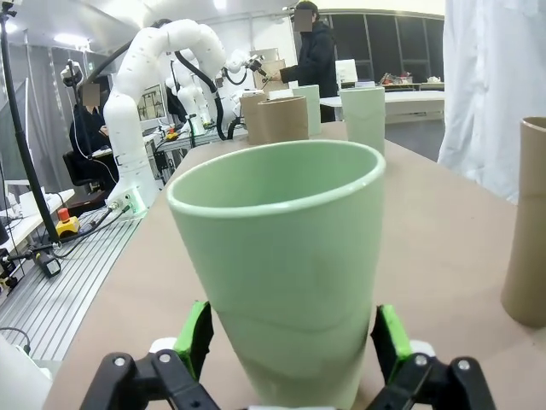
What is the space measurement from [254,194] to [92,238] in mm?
938

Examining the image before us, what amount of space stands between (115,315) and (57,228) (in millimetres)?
756

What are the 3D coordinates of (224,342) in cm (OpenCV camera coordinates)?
(-3.5, 10.9, 24.7)

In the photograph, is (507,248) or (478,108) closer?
(507,248)

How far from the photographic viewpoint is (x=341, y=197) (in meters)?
0.077

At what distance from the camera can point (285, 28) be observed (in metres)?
4.569

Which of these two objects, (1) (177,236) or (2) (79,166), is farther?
(2) (79,166)

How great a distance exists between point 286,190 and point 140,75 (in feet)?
2.984

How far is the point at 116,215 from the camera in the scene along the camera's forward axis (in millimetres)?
957

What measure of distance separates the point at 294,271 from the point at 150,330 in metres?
0.259

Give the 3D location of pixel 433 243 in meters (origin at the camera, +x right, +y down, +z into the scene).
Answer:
(0.181, 0.032, 0.304)

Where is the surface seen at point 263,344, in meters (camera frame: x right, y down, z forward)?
(-0.001, 0.046, 0.103)

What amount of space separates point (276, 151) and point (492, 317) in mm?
210

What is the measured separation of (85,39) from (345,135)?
4918 mm

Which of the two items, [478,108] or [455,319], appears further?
[478,108]

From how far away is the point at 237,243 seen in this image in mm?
81

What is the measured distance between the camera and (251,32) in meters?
4.588

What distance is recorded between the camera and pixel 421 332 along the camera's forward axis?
0.201 meters

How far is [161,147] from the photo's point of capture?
7.576 feet

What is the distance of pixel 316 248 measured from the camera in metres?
0.081

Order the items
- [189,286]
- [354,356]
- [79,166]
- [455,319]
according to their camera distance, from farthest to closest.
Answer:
[79,166] → [189,286] → [455,319] → [354,356]

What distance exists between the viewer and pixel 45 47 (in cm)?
330.5

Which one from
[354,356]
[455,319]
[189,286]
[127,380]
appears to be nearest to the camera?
[127,380]
